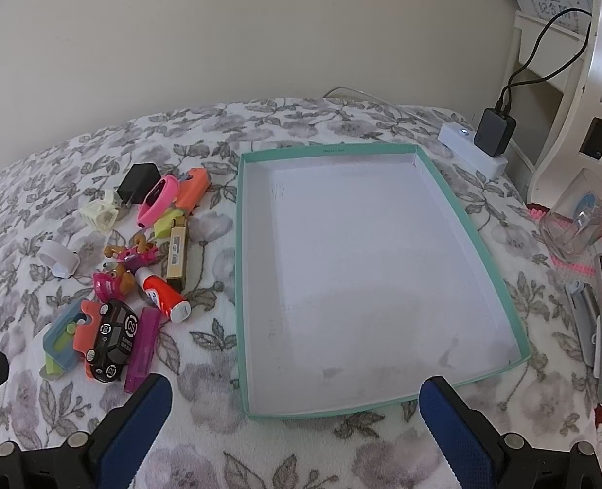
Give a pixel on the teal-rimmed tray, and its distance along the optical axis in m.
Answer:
(473, 233), 0.266 m

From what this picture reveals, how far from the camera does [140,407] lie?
7.3 centimetres

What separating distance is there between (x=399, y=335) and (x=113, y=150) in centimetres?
55.4

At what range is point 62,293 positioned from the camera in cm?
26.2

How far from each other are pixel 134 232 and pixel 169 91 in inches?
15.51

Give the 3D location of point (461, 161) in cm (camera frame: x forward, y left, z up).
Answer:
(39.8, -24.2, 13.4)

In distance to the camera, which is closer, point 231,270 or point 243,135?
point 231,270

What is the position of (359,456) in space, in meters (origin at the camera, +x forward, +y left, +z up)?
(0.166, -0.042, -0.145)

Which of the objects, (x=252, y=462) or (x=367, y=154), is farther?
(x=367, y=154)

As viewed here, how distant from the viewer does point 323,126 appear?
450 mm

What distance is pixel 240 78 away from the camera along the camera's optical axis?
52.9cm

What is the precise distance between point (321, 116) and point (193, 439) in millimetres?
477

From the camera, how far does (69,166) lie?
458 millimetres

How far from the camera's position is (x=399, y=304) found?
24.3 centimetres

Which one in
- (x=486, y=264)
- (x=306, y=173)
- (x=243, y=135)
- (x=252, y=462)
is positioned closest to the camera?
(x=252, y=462)

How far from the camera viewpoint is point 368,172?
36.3cm

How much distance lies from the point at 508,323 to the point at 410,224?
144 mm

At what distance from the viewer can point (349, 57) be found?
493 mm
